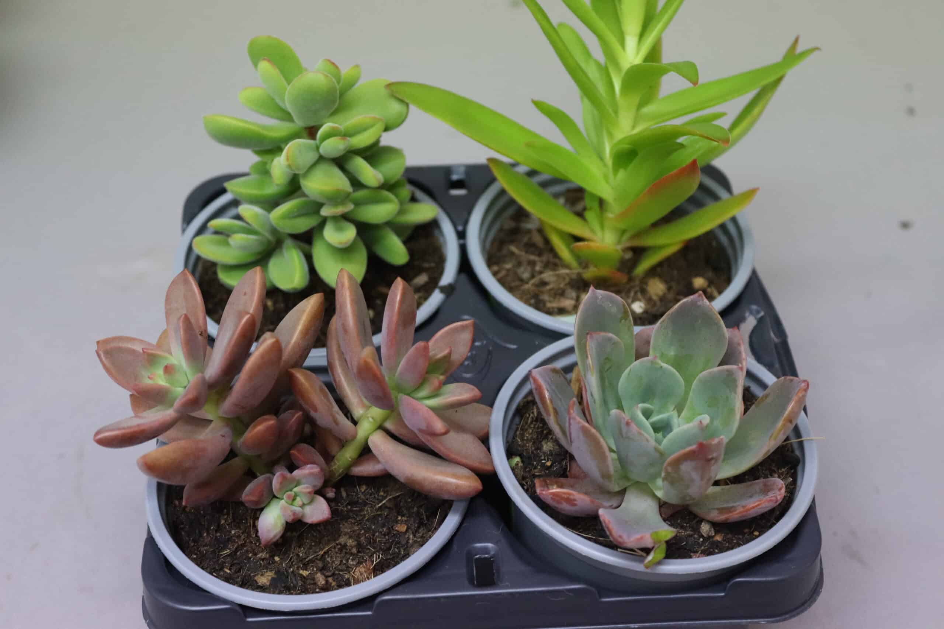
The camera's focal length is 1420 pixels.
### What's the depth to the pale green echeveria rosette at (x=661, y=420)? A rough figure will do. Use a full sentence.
The pale green echeveria rosette at (x=661, y=420) is at a depth of 386 millimeters.

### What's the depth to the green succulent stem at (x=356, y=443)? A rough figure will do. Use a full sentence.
The green succulent stem at (x=356, y=443) is at a depth of 402 millimeters.

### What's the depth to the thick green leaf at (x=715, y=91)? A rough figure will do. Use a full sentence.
The thick green leaf at (x=715, y=91) is at a depth of 427 millimeters.

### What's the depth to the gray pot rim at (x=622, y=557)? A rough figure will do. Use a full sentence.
The gray pot rim at (x=622, y=557) is at a depth of 387 millimeters.

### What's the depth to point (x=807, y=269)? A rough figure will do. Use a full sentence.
Point (x=807, y=269) is at a depth of 564 millimeters.

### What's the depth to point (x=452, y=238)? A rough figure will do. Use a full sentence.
Point (x=452, y=238) is at a depth of 488 millimeters.

